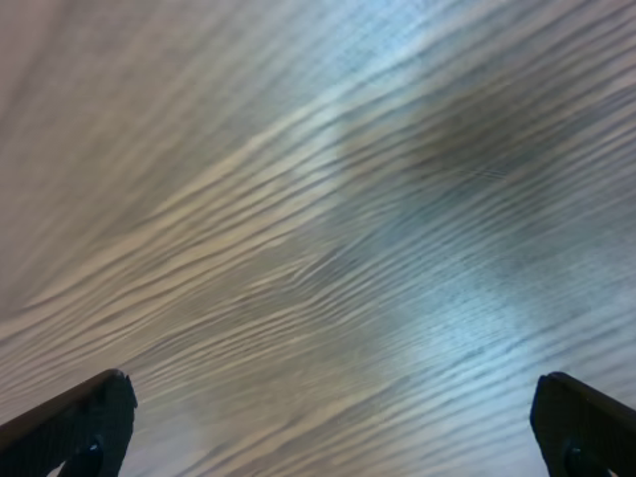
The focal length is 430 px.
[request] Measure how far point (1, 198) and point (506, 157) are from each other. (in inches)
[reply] ~12.0 in
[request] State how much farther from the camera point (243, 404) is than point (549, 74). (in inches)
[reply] ~4.8 in
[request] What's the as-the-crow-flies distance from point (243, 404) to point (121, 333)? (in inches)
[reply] ~3.9 in
